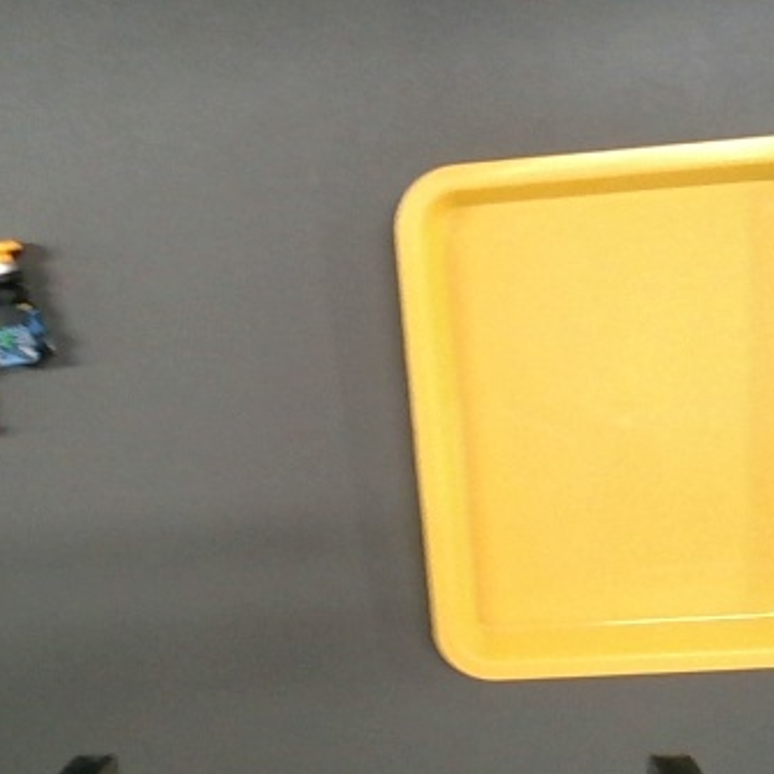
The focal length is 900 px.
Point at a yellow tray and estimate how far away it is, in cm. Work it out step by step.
Position in the image: (631, 411)
Opposite edges: (622, 152), (647, 673)
Apparent size = √((647 − 622)² + (673 − 152)²) = 522 px
Actual size ≈ 33.0 cm
Depth = focal length × actual size ÷ apparent size = 900 × 33.0 ÷ 522 = 56.9 cm
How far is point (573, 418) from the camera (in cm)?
58.1
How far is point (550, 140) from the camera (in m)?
0.539
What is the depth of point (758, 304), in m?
0.553
